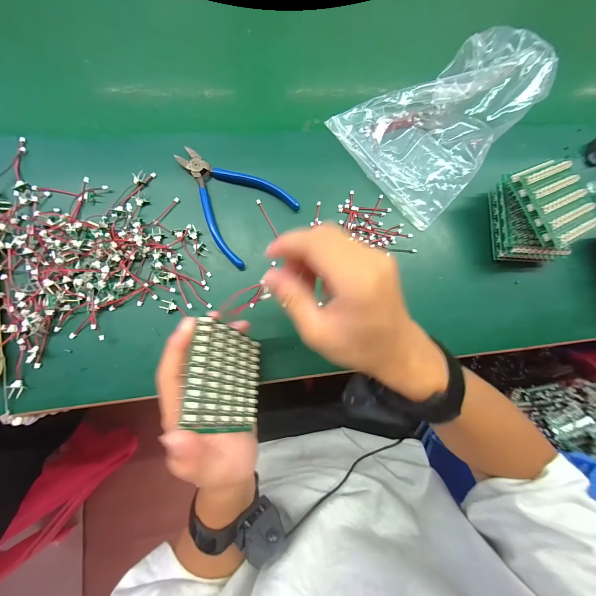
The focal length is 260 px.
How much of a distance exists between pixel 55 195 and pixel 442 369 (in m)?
0.424

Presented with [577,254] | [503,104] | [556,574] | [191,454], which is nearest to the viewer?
[191,454]

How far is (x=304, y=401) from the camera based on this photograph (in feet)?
1.663

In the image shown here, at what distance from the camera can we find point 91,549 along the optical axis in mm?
867

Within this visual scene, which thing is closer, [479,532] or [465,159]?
[479,532]

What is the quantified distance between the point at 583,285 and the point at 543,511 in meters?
0.294

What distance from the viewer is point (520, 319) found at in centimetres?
33.4

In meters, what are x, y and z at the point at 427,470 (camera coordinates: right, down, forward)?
(0.181, 0.241, 0.362)

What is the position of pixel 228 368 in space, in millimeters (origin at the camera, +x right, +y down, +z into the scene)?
(-57, 58, 211)

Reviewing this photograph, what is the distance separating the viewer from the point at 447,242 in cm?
32.7

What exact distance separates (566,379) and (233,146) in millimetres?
939

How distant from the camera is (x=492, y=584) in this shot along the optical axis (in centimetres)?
20.8

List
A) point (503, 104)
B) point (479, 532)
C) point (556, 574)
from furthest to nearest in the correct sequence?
1. point (503, 104)
2. point (479, 532)
3. point (556, 574)

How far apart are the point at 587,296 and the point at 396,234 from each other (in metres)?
0.271

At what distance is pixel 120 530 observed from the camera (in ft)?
3.027

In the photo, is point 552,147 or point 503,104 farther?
point 552,147

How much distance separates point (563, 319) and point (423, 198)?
0.788 ft

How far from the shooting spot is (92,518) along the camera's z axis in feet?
2.889

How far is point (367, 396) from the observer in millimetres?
219

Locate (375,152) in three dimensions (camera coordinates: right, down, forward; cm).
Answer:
(9.8, -18.4, 32.8)

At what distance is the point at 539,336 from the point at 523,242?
0.425 feet

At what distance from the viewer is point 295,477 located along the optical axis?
14.68 inches

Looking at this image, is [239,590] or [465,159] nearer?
[239,590]
